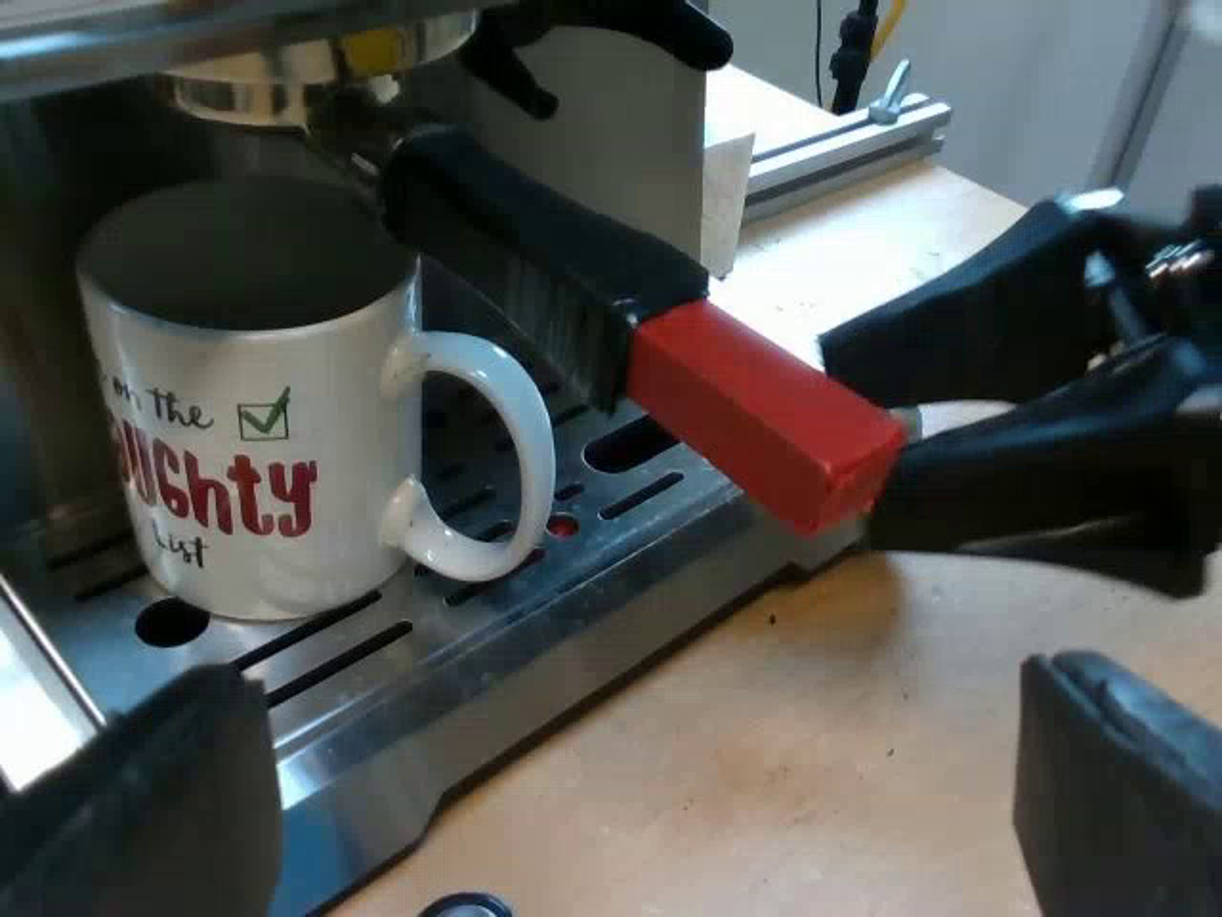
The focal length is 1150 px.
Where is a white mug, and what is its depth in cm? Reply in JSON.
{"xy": [264, 354], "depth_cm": 26.5}
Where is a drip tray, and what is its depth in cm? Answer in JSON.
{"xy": [417, 682], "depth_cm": 31.3}
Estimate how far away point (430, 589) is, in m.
0.336
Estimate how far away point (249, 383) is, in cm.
26.8
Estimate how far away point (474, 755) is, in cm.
32.7
